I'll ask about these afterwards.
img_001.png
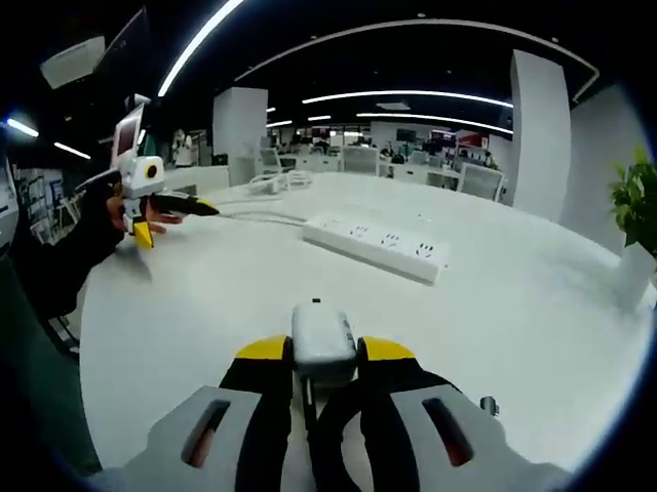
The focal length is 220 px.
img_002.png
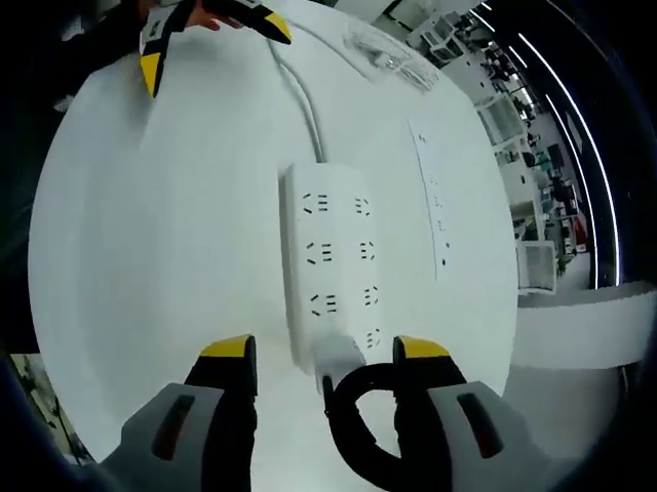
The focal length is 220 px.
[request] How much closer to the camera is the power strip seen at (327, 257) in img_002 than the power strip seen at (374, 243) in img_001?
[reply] 7.5 centimeters
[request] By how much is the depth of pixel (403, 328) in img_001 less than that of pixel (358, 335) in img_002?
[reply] 3.2 centimeters
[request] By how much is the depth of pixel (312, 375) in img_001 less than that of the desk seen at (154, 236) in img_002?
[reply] 5.0 centimeters
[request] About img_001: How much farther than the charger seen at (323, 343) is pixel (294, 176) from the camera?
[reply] 61.3 centimeters
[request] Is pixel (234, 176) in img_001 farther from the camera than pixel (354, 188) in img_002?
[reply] yes
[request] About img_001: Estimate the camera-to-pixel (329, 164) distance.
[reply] 280.3 centimeters
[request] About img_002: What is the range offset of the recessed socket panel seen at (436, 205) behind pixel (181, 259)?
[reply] 17.4 centimeters
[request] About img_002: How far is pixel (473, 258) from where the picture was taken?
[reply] 37.3 centimeters
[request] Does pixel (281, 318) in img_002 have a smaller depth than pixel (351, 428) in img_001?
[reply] no
